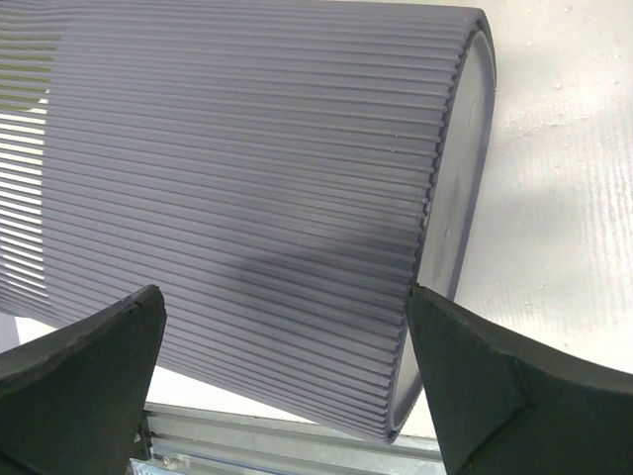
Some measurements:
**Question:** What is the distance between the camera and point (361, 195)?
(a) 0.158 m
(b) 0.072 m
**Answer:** (a) 0.158 m

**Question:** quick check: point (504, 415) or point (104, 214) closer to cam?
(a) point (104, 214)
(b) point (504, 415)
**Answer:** (b) point (504, 415)

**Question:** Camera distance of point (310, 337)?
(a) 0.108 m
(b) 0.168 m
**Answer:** (b) 0.168 m

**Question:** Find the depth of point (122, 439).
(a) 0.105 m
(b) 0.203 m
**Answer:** (a) 0.105 m

